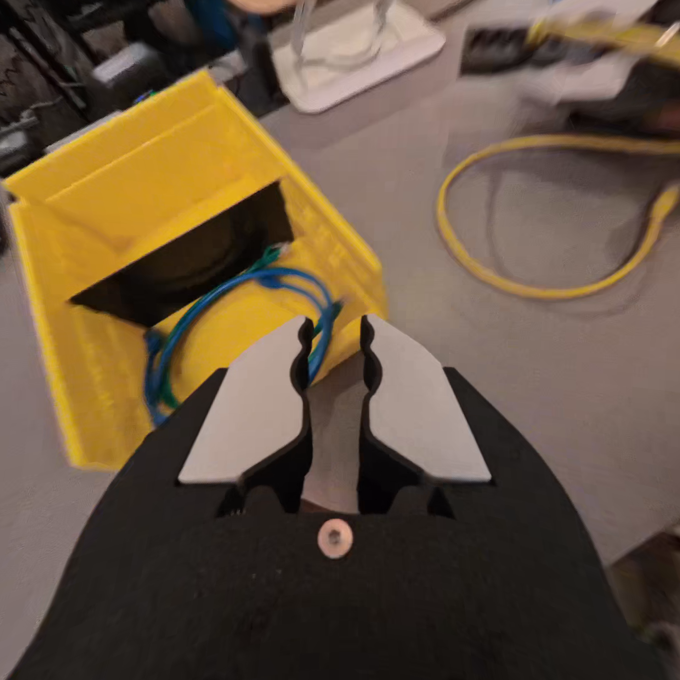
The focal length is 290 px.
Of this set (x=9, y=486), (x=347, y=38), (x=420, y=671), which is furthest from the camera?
(x=347, y=38)

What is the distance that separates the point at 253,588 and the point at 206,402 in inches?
1.92

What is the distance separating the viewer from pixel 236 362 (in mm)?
95

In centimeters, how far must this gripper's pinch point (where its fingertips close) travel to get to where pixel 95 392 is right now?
18.1

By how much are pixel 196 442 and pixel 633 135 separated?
1.529 ft

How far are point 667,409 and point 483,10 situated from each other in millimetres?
562

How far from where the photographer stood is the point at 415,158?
13.07 inches

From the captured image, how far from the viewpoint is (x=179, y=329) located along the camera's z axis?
0.271 meters

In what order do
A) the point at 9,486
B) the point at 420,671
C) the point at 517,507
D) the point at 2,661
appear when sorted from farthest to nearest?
the point at 9,486, the point at 2,661, the point at 517,507, the point at 420,671

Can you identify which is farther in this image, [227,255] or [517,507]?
[227,255]

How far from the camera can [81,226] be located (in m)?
0.304

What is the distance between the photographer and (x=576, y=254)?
26.3 centimetres

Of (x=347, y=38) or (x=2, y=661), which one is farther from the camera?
(x=347, y=38)

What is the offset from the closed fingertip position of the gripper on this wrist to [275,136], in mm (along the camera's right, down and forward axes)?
(-84, -261, 237)

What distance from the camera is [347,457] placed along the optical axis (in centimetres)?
23.4

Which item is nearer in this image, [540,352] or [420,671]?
[420,671]

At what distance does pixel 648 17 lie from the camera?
0.224 m

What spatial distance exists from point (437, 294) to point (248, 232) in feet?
0.611

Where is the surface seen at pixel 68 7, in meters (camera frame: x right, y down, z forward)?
(-1.044, -1.280, 1.097)

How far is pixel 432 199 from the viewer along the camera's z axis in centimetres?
30.8

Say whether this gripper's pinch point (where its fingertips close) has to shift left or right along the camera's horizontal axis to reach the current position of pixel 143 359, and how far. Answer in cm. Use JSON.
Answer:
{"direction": "left", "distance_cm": 17.9}

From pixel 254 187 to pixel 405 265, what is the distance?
0.213 meters

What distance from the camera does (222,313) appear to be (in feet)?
0.966

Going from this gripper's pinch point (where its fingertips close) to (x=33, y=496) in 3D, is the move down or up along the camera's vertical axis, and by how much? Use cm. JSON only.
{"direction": "down", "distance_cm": 15.5}

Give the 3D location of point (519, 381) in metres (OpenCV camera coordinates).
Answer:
(0.146, 0.034, 0.233)

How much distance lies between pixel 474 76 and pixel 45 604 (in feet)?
2.307

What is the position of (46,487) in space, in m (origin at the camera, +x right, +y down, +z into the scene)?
(-0.273, 0.137, 0.266)
